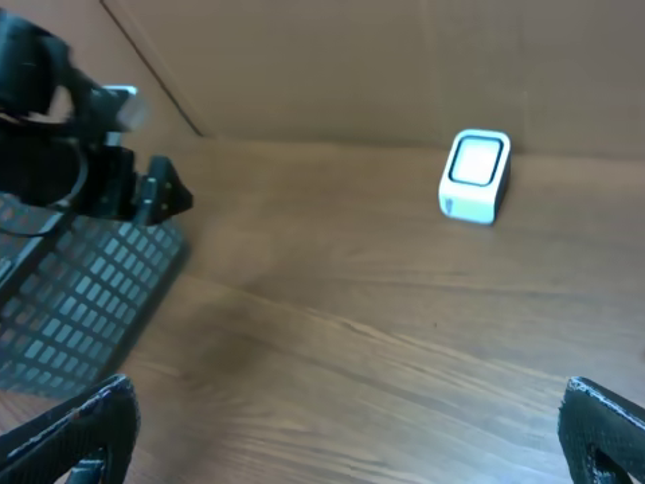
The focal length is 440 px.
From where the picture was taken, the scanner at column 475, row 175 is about 65.2 cm away.
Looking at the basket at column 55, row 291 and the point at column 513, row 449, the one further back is the basket at column 55, row 291.
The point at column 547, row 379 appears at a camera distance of 51.3 cm.
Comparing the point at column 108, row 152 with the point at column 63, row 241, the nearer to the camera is the point at column 108, row 152.
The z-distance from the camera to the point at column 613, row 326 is 51.8 cm.
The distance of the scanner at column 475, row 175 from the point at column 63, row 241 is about 61.3 cm.
